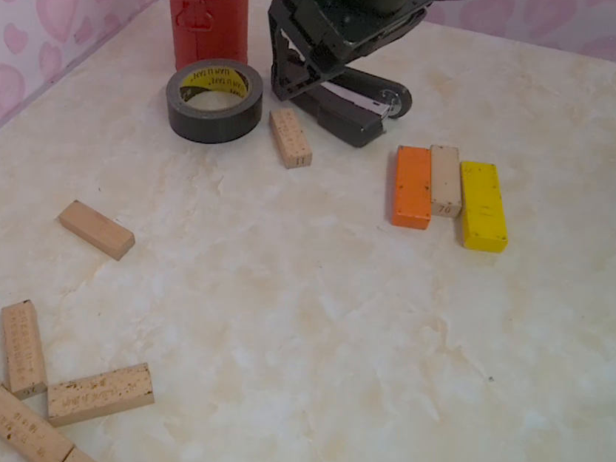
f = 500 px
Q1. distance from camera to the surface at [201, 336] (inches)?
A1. 14.9 in

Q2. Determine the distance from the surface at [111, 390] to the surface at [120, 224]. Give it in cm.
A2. 16.4 cm

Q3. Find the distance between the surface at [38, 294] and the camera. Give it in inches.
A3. 15.1 in

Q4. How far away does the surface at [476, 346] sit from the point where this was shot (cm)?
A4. 40.6 cm

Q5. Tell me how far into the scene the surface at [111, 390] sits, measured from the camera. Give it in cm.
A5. 32.8 cm

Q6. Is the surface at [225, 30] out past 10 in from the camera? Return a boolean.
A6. true

